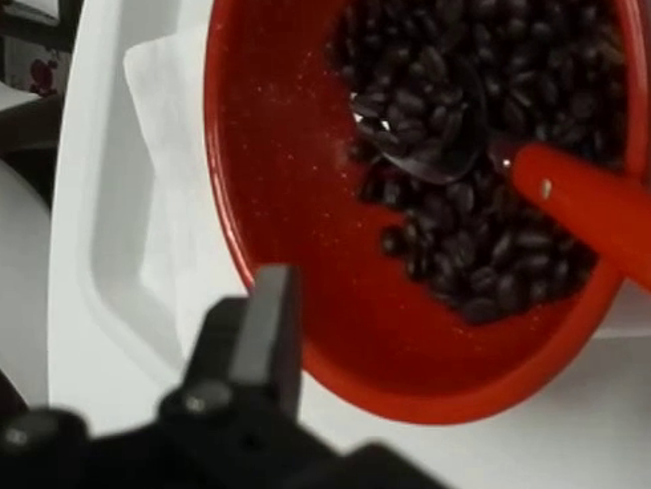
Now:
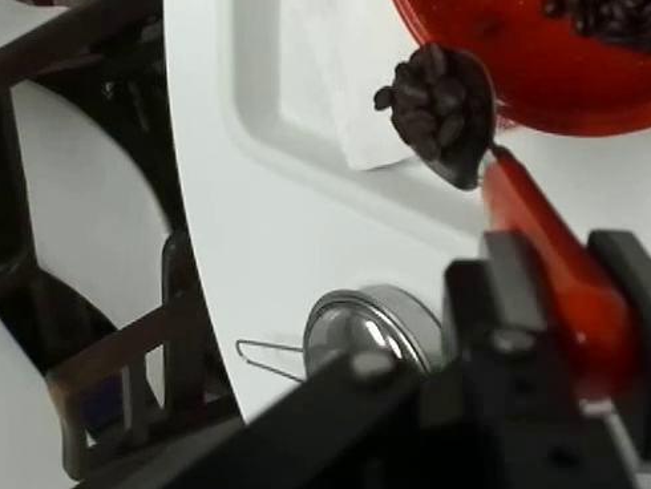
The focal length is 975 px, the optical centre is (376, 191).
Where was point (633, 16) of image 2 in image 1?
[460, 277]
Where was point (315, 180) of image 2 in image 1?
[149, 361]
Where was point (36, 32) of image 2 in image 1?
[0, 114]
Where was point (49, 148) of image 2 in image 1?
[5, 227]
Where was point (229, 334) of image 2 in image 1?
out of view
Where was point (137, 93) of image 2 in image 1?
hidden
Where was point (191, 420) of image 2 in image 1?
out of view
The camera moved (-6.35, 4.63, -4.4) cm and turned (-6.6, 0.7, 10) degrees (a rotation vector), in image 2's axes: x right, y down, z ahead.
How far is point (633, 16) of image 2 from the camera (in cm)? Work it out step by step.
Match in image 1: (460, 277)
Lens distortion: small
With the camera's turn undone = (460, 277) rotated by (6.6, -0.7, -10) degrees = (452, 150)
Disparity in x = 452 - 633 = -181 px
Pixels from centre = 452 - 376 = 76 px
Depth = (focal length · move right - pixels from centre · move ahead) / disparity = (975 · (-6.35) - 76 · (-4.4)) / (-181) = (-6191.25 - (-334.4)) / (-181) = -5856.85 / (-181) = 32.4 cm
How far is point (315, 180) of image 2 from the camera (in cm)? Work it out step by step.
Match in image 1: (149, 361)
Lens distortion: small
With the camera's turn undone = (149, 361) rotated by (6.6, -0.7, -10) degrees = (163, 285)
Disparity in x = 163 - 315 = -152 px
Pixels from centre = 163 - 376 = -213 px
Depth = (focal length · move right - pixels from centre · move ahead) / disparity = (975 · (-6.35) - (-213) · (-4.4)) / (-152) = (-6191.25 - 937.2) / (-152) = -7128.45 / (-152) = 46.9 cm
